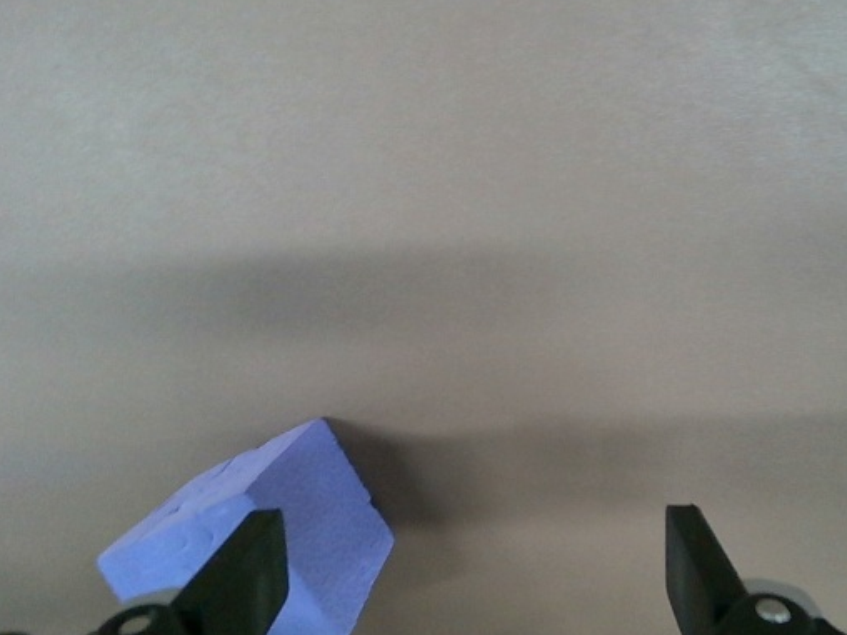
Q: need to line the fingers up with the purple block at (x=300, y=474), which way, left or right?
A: left
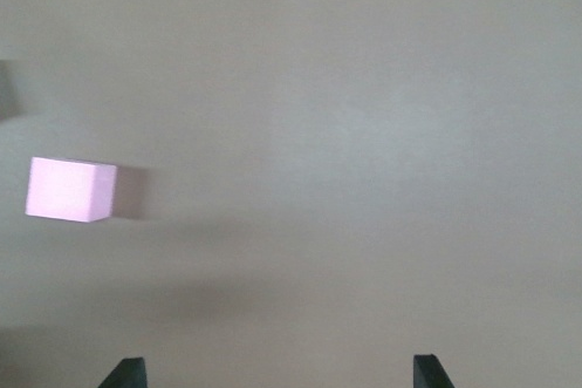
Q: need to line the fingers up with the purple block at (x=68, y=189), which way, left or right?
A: left
